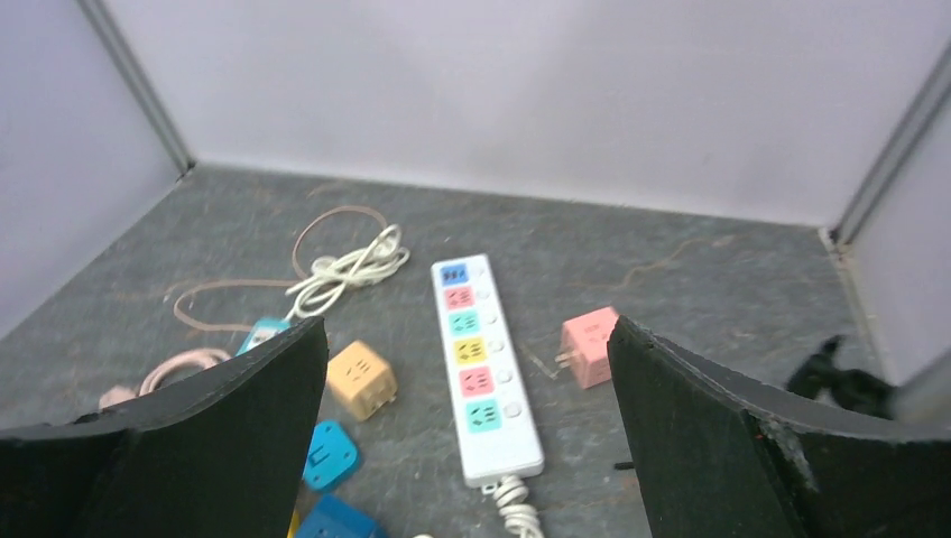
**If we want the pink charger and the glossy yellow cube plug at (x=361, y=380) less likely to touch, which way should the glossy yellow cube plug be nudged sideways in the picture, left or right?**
left

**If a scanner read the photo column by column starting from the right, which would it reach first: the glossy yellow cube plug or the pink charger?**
the pink charger

